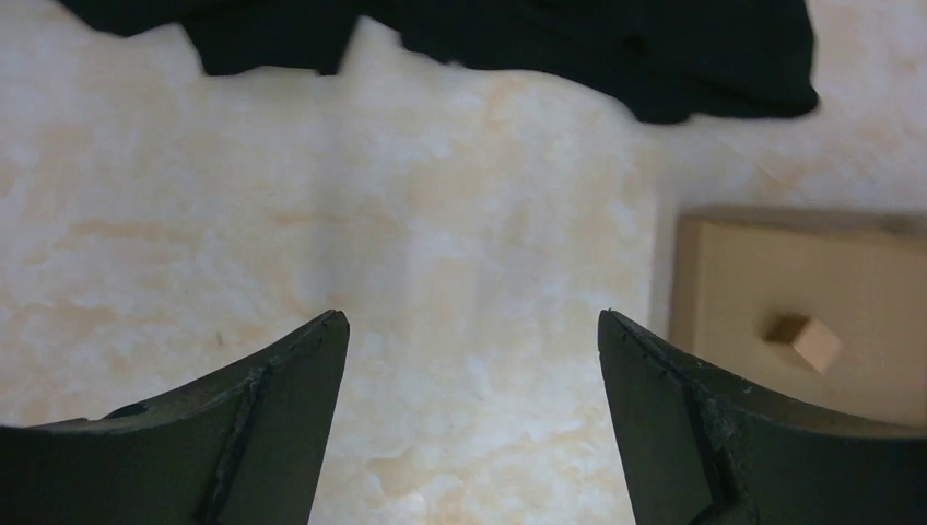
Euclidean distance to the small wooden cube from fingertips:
24.9cm.
